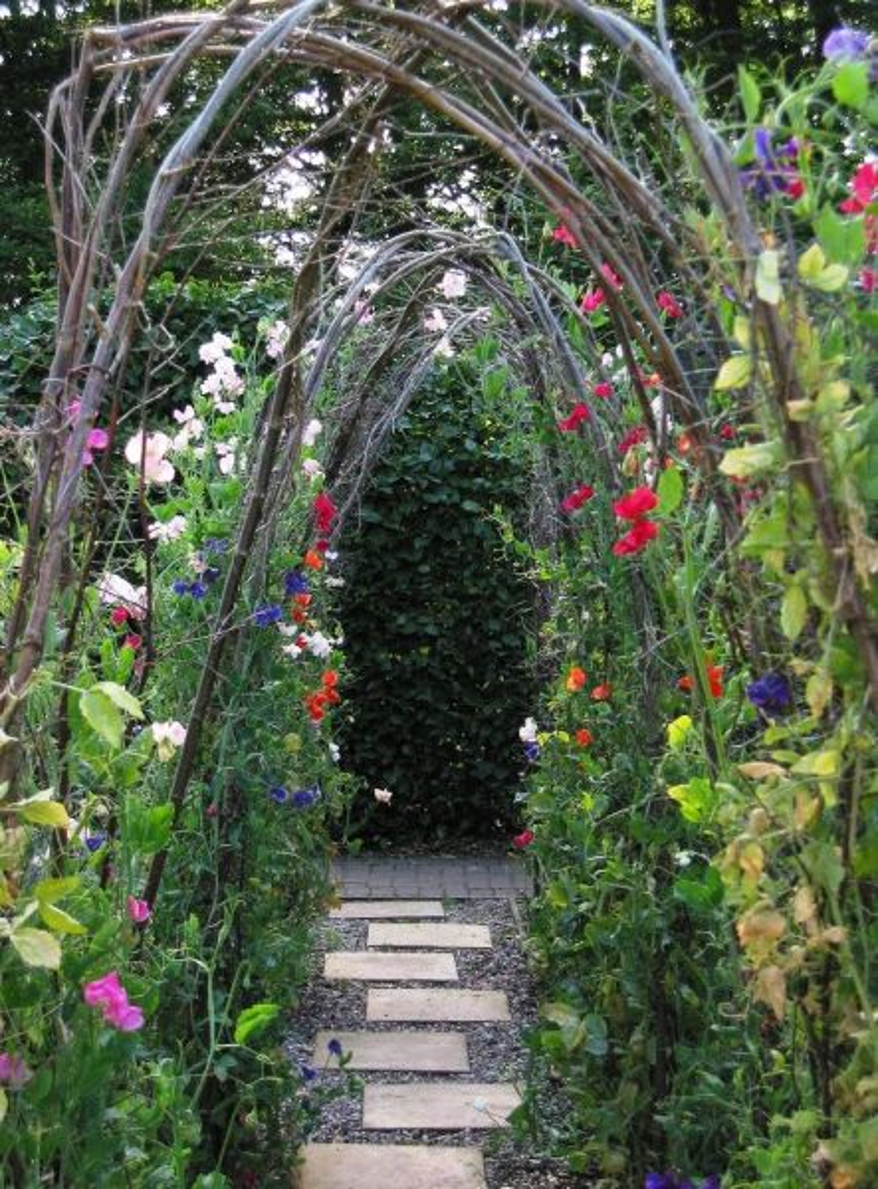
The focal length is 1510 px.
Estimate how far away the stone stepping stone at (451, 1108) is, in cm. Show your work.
Endpoints: (362, 1104), (518, 1104)
Real span ≈ 37.9 cm
Apparent span = 518 − 362 = 156 px
Distance = focal length × real span ÷ apparent span = 1510 × 37.9 ÷ 156 = 366.9 cm
